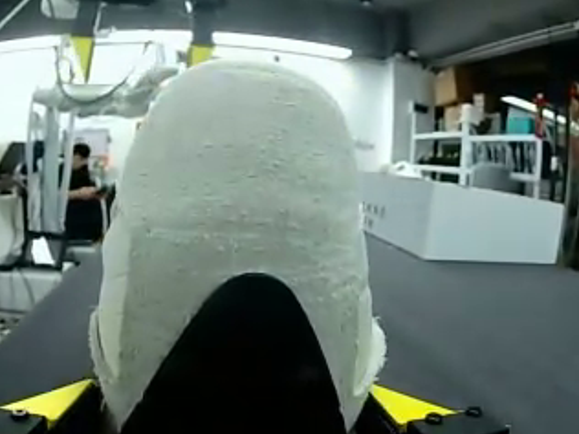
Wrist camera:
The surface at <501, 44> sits 370 centimeters from the camera.
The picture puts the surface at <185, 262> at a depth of 8 centimeters.
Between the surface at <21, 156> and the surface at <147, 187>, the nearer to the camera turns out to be the surface at <147, 187>.
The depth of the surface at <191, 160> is 8 centimeters.
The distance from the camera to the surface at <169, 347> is 8 centimeters.
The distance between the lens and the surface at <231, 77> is 9 centimeters.
